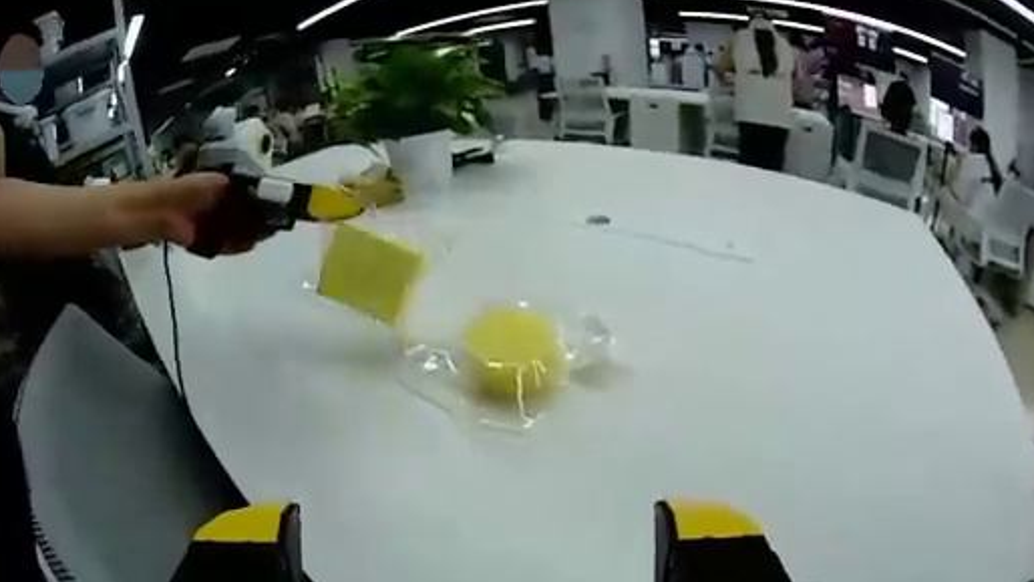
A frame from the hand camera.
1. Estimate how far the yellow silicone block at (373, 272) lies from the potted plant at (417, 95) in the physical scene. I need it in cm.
That's roughly 57.1 cm.
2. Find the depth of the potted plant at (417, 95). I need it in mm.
Close to 763 mm.
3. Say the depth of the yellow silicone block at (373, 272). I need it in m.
Close to 0.366 m.
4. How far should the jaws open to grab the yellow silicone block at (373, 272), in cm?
Maybe 8.2 cm.
